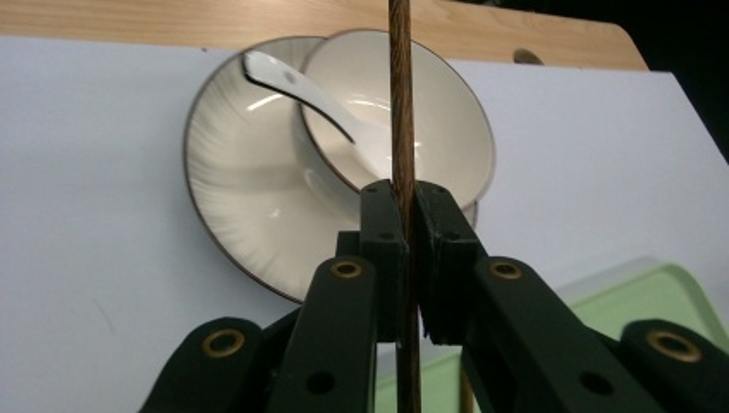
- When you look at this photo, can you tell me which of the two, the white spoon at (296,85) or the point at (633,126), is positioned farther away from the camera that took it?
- It would be the point at (633,126).
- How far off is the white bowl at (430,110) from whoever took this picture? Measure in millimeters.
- 237 millimeters from the camera.
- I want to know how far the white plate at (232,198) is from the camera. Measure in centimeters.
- Estimated at 21.3 centimeters.
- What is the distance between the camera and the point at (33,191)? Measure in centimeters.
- Around 18.8 centimeters.
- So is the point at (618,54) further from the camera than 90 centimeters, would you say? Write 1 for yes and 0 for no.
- 0
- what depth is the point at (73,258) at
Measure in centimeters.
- 18.4 centimeters from the camera.
